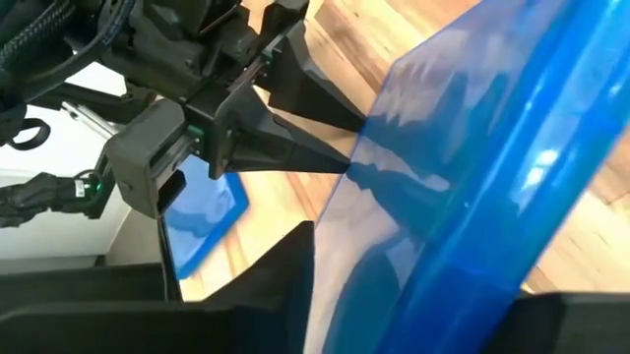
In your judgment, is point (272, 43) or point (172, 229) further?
point (172, 229)

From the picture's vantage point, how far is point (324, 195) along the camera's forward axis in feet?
0.762

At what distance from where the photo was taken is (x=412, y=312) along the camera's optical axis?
0.219 ft

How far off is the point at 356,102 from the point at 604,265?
158mm

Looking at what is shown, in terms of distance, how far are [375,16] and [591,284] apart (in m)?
0.195

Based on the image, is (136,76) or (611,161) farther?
(136,76)

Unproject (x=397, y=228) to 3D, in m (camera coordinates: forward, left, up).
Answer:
(0.091, -0.022, -0.014)

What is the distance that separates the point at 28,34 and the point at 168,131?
7.9 centimetres

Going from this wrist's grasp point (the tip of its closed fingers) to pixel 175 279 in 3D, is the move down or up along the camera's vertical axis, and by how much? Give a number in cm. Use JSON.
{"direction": "down", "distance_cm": 10.3}

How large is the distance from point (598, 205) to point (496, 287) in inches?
4.14

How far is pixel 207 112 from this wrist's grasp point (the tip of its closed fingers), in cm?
8.4

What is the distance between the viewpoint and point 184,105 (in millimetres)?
141

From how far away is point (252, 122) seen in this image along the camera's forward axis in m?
0.163

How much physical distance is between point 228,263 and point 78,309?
0.949ft

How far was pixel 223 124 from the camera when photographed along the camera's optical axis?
15.1 centimetres

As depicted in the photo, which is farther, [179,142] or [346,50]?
[346,50]

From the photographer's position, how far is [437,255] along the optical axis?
0.065m

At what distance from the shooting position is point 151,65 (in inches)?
6.88

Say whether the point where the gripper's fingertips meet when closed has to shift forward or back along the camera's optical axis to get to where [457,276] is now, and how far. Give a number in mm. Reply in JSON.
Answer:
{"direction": "back", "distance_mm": 47}

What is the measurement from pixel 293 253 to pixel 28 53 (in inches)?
6.10

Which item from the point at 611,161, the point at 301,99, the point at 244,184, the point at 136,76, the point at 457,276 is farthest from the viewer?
the point at 244,184

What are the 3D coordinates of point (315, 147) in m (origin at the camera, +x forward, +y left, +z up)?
(0.181, 0.002, 0.017)

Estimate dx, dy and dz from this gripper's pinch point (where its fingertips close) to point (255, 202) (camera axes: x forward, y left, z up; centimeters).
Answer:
(18.1, 6.9, -0.3)

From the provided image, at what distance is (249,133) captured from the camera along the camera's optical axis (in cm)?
16.9

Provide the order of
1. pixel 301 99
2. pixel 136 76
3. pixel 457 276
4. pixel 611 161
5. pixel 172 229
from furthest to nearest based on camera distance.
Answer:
pixel 172 229
pixel 301 99
pixel 136 76
pixel 611 161
pixel 457 276

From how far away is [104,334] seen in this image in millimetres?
35

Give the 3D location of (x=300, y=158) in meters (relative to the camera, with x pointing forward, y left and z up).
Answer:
(0.184, 0.011, 0.011)
